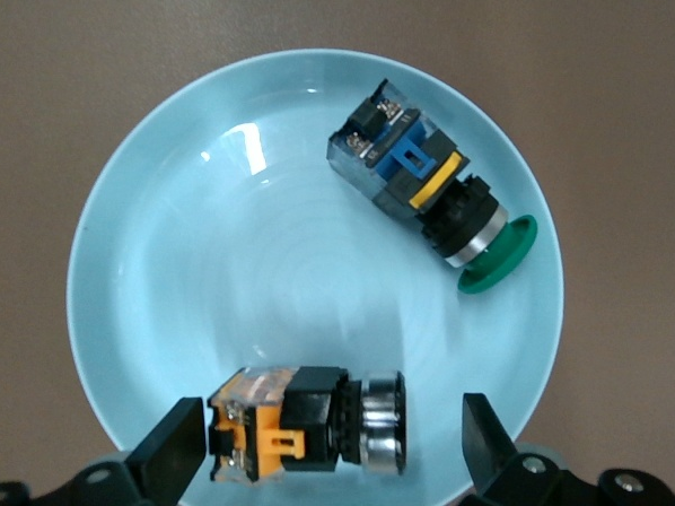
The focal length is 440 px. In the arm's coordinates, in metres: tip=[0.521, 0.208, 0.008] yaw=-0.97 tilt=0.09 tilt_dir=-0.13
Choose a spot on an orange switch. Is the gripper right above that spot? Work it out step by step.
Orange switch: at (305, 421)
Going straight down, the gripper lands at: (336, 405)
Gap right in the picture ~ -0.010 m
Gap up in the picture ~ 0.002 m
Picture right, in the arm's axes = (cos(yaw), sin(yaw)) = (cos(-0.97), sin(-0.97)) = (0.565, -0.825)
Picture up, in the arm's axes = (-sin(yaw), cos(yaw)) = (0.825, 0.565)
Move = gap right * picture right + gap up * picture up = -0.010 * (0.565, -0.825) + 0.002 * (0.825, 0.565) = (-0.004, 0.009) m
Goal = tip + move = (0.521, 0.208) + (-0.004, 0.009) = (0.517, 0.217) m
Distance to move = sqrt((-0.004)**2 + 0.009**2) = 0.010 m
Lined up (within 0.02 m)? 0.010 < 0.02, so yes
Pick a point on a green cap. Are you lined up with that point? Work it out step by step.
Green cap: at (499, 255)
Going straight down, the gripper lands at: (336, 405)
Gap right in the picture ~ 0.060 m
Gap up in the picture ~ 0.056 m
Picture right, in the arm's axes = (cos(yaw), sin(yaw)) = (cos(-0.97), sin(-0.97)) = (0.565, -0.825)
Picture up, in the arm's axes = (-sin(yaw), cos(yaw)) = (0.825, 0.565)
Move = gap right * picture right + gap up * picture up = 0.060 * (0.565, -0.825) + 0.056 * (0.825, 0.565) = (0.080, -0.018) m
Goal = tip + move = (0.521, 0.208) + (0.080, -0.018) = (0.601, 0.190) m
Distance to move = sqrt(0.080**2 + (-0.018)**2) = 0.082 m
Lined up (within 0.02 m)? 0.082 >= 0.02, so no
